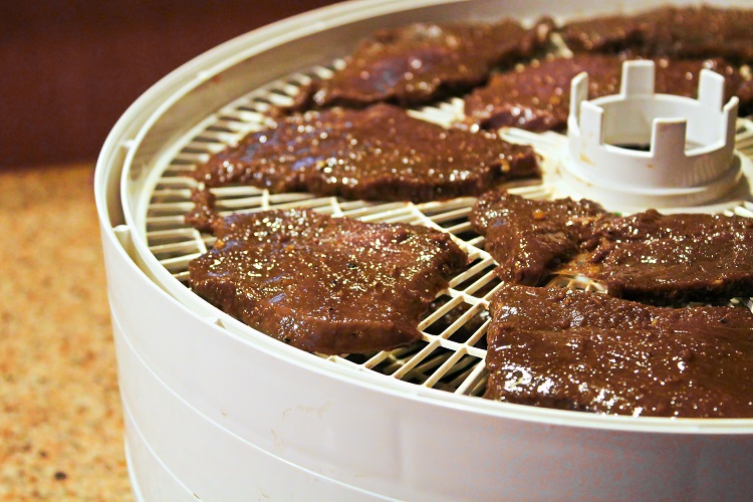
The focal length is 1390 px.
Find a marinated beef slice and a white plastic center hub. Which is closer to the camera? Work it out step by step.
Marinated beef slice: pixel (370, 159), depth ≈ 50.3 cm
White plastic center hub: pixel (659, 132), depth ≈ 45.6 cm
Depths: 45.6 < 50.3
Closer to the camera: white plastic center hub
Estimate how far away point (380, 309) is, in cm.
42.5
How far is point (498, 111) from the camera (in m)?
0.536
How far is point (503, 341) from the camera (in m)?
0.405
